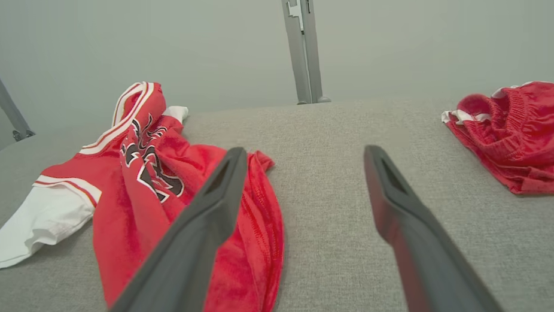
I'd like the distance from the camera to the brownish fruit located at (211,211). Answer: not in frame
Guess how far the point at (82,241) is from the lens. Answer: 30.1 cm
